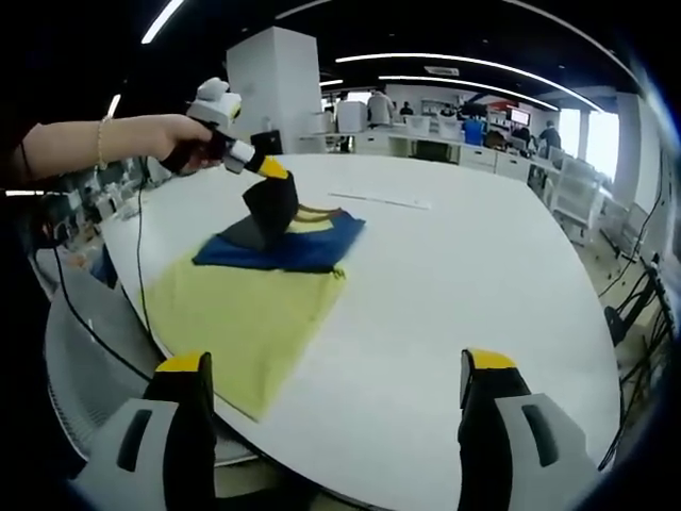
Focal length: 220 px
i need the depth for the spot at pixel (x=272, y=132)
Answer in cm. About 255.8 cm
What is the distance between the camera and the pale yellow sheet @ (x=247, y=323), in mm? About 279 mm
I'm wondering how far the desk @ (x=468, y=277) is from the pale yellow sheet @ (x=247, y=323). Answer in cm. About 33.8 cm
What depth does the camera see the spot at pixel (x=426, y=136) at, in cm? About 201.0 cm
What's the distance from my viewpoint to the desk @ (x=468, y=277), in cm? About 31.4 cm
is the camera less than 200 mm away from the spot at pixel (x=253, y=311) No
